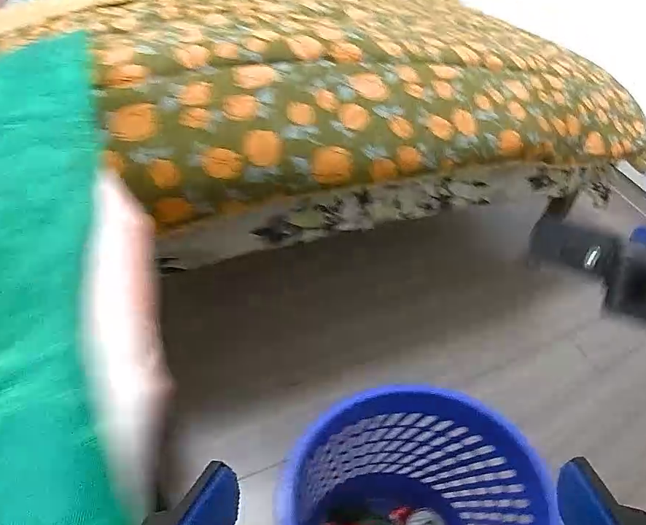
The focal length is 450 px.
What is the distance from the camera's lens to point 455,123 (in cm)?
59.0

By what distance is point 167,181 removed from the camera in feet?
1.503

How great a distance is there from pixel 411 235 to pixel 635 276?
3.082 feet

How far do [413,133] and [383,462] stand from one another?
0.413 metres

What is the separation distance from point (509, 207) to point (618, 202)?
605mm

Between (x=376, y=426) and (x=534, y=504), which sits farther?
(x=376, y=426)

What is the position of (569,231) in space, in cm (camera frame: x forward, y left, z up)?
(14.7, -8.9, 1.5)

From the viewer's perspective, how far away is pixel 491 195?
0.847 m

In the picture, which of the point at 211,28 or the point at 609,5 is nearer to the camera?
the point at 211,28

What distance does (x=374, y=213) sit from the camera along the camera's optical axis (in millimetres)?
752

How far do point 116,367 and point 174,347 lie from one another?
607 millimetres

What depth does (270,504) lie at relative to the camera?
54.0 cm

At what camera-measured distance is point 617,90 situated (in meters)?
0.846

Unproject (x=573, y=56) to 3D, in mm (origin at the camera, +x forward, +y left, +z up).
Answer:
(928, -594, 562)

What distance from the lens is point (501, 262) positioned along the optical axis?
996 millimetres

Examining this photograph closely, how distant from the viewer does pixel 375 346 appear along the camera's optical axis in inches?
30.23

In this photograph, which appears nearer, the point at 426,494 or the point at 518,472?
the point at 518,472

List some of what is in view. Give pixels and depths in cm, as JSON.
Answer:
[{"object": "blue basket", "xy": [327, 440], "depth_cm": 39.2}]
